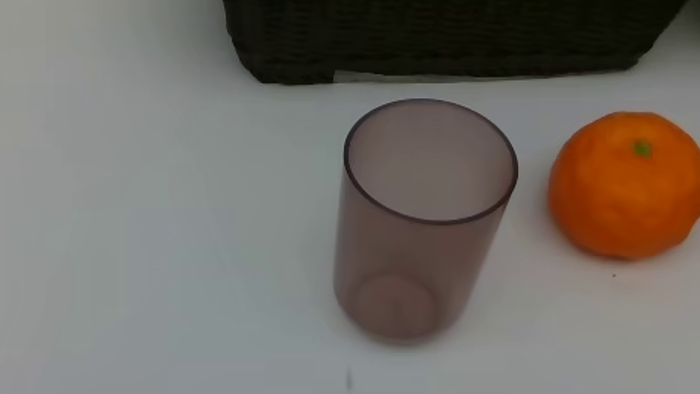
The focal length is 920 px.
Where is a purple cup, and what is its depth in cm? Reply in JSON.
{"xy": [418, 220], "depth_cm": 35.3}
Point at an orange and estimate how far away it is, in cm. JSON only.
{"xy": [631, 184], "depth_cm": 43.1}
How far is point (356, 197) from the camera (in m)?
0.367
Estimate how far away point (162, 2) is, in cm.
56.9
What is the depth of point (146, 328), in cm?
43.7
